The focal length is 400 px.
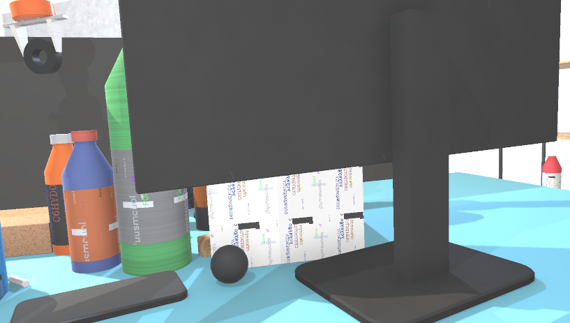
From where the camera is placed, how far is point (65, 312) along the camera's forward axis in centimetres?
38.8

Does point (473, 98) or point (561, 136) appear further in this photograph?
point (561, 136)

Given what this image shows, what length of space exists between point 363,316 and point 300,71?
22.3 centimetres

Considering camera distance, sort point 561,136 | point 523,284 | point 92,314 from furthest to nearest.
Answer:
point 561,136, point 523,284, point 92,314

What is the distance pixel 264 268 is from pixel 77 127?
2.708 feet

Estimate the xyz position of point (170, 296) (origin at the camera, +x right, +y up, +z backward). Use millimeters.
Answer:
(-117, -138, -414)

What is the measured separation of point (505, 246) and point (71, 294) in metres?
0.530

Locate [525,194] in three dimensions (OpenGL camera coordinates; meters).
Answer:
(0.496, -0.069, -0.833)

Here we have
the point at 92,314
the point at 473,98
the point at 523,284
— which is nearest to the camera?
the point at 92,314

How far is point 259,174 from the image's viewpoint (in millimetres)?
350

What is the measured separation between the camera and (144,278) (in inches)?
18.33

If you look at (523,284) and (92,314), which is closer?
(92,314)

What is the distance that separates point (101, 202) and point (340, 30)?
35.9cm

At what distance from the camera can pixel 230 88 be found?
33.1 cm

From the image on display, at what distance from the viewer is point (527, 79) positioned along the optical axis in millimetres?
520

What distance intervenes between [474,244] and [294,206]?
10.06 inches

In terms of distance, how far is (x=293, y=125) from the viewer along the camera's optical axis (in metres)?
0.362

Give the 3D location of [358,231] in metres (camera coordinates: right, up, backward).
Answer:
(0.095, -0.091, -0.525)

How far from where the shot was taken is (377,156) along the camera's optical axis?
411 mm

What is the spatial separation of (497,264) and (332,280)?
18.9cm

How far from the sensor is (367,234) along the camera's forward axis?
0.619 metres

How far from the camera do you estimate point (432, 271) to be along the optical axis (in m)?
0.425
